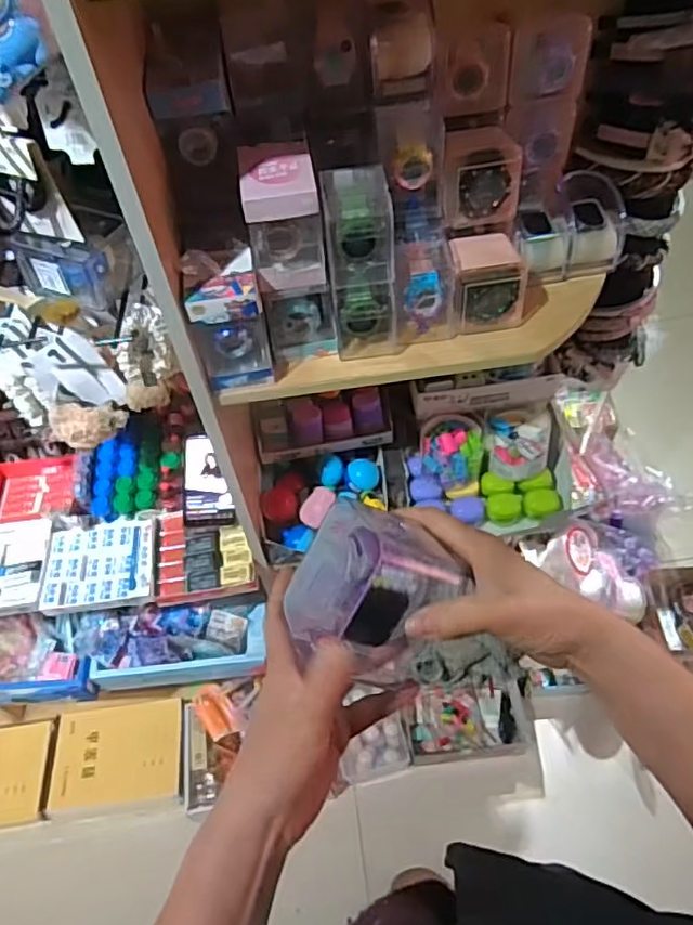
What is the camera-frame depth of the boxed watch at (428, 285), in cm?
67.7
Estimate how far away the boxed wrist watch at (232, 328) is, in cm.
62.0
